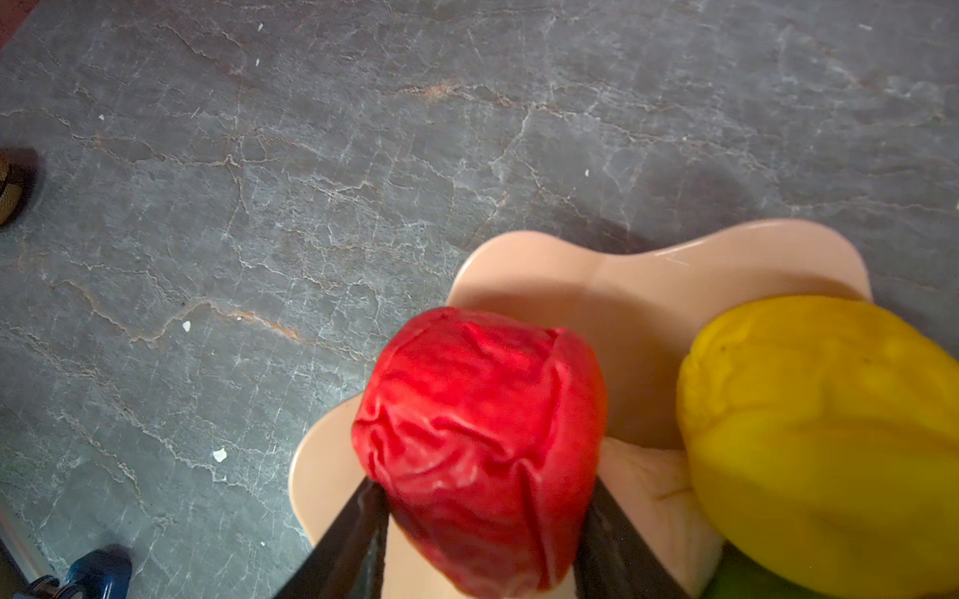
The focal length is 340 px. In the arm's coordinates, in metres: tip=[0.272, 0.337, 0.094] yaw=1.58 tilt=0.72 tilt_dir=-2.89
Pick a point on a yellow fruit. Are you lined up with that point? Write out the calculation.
Yellow fruit: pixel (819, 441)
Spot straight below the gripper: (469, 483)
Gap right in the image ≈ 0.084 m
Gap up in the image ≈ 0.013 m
Image right, in the arm's axes = (cos(yaw), sin(yaw)) = (cos(1.58), sin(1.58)) = (-0.009, 1.000)
Image up, in the arm's axes = (-sin(yaw), cos(yaw)) = (-1.000, -0.009)
Move = gap right · image right + gap up · image up = 0.084 · (-0.009, 1.000) + 0.013 · (-1.000, -0.009) = (-0.014, 0.084) m
Goal = tip + move = (0.272, 0.337) + (-0.014, 0.084) = (0.258, 0.421) m
Distance to move = √((-0.014)² + 0.084²) = 0.085 m
Lined up (within 0.02 m)? 0.085 ≥ 0.02, so no
